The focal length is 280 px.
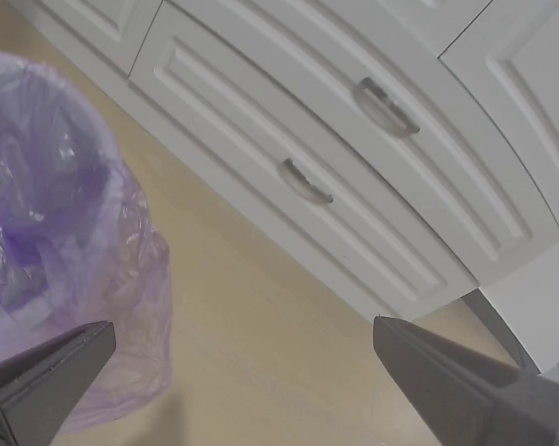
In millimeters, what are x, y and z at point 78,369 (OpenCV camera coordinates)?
(-56, 45, 65)

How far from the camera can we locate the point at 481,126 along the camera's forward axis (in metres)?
0.356

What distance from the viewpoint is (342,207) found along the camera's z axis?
0.502 m

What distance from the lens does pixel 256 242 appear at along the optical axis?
576 millimetres

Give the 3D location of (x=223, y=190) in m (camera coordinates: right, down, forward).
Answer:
(-0.112, -0.064, 0.564)

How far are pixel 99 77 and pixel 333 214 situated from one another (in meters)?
0.574

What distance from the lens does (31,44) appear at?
16.40 inches

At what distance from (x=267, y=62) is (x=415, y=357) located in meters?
0.424

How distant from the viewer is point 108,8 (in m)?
0.383

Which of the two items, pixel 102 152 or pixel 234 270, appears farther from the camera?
pixel 234 270

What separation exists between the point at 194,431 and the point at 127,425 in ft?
0.280

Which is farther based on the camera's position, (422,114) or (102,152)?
(422,114)

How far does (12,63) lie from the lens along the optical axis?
0.450 feet

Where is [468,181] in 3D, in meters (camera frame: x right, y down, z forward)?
(0.300, -0.057, 0.406)

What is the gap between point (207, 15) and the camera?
0.362 m

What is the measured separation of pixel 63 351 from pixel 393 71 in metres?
0.439

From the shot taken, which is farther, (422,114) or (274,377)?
(274,377)

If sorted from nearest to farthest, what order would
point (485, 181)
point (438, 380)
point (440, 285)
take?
point (438, 380), point (485, 181), point (440, 285)

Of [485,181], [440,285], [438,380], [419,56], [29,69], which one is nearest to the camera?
[438,380]

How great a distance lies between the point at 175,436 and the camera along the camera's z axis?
292 mm

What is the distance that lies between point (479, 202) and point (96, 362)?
522 millimetres

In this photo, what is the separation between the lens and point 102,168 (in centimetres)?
16.3

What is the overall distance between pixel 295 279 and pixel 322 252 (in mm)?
78
